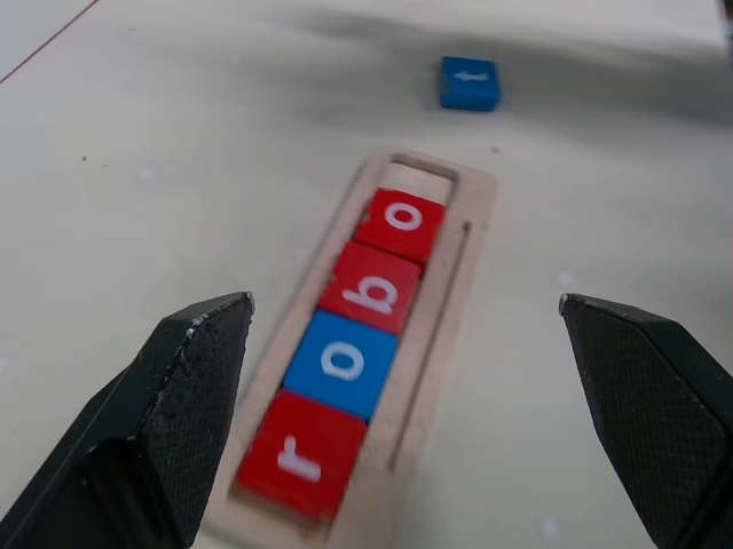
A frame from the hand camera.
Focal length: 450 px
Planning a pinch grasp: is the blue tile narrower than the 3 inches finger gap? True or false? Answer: True.
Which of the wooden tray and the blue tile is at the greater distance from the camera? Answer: The blue tile.
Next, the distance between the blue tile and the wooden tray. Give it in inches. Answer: 5.3 inches.
